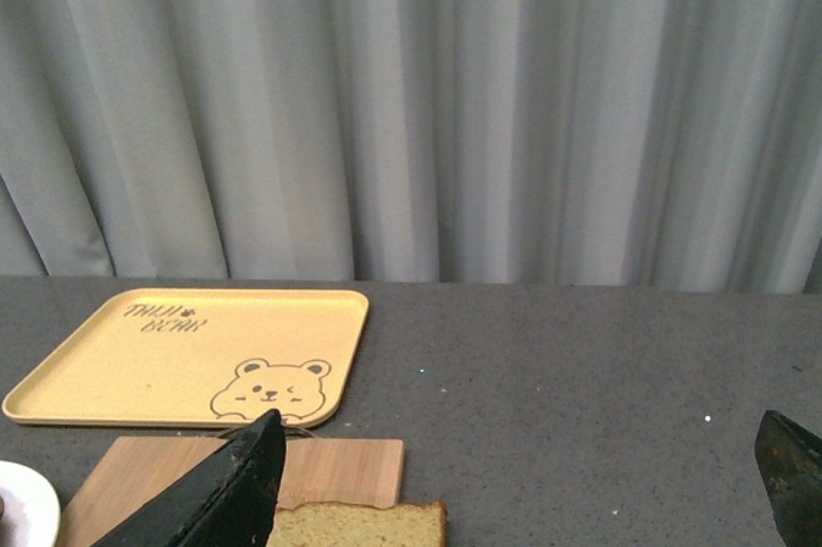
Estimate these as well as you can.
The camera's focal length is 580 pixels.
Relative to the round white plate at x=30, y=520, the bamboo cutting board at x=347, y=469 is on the right in the image.
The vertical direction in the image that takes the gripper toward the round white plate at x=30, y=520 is down.
